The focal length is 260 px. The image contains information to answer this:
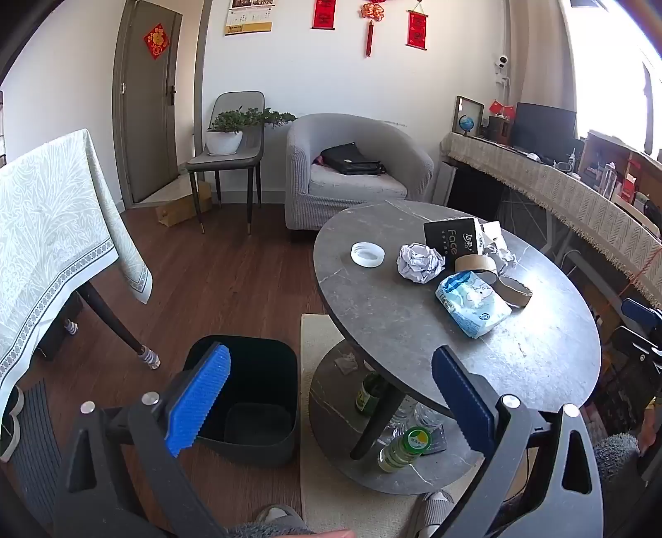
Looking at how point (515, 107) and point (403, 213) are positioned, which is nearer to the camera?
point (403, 213)

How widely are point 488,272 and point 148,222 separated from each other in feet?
6.44

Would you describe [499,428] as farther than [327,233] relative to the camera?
No

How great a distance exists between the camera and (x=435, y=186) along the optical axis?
1.69 meters

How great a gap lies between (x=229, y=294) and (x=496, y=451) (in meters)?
1.05

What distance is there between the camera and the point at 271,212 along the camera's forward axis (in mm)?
1655

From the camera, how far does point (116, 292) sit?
893mm

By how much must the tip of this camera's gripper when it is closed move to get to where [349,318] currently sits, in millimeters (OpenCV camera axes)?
(19, 5, 98)

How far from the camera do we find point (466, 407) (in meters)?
0.07

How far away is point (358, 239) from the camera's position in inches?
13.80

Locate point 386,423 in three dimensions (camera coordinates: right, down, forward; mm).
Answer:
(80, 208, 304)

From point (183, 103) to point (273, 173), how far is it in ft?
5.84

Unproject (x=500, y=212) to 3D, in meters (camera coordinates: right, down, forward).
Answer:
(1.281, -0.458, 1.549)

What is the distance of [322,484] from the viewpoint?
0.46 meters

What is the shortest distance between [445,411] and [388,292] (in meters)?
0.14

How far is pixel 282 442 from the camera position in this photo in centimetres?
32.7

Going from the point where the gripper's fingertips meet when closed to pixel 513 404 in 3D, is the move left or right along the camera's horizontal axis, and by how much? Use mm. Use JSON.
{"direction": "right", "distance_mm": 61}

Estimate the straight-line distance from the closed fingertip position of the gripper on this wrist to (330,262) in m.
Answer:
0.18

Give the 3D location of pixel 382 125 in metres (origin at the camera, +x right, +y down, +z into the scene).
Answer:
(0.335, -0.924, 1.365)

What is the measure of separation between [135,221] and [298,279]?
1446 mm

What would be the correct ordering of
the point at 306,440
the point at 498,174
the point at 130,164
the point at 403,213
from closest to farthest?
1. the point at 403,213
2. the point at 306,440
3. the point at 498,174
4. the point at 130,164

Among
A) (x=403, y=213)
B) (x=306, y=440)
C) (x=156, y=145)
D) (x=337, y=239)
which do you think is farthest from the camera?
(x=156, y=145)

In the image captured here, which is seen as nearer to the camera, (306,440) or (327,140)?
(306,440)

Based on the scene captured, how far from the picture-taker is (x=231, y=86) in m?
1.25

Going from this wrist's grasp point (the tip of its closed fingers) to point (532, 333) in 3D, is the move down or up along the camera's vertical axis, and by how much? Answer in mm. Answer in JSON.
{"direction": "down", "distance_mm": 34}

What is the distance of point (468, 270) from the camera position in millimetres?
257

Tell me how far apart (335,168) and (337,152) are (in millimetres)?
161
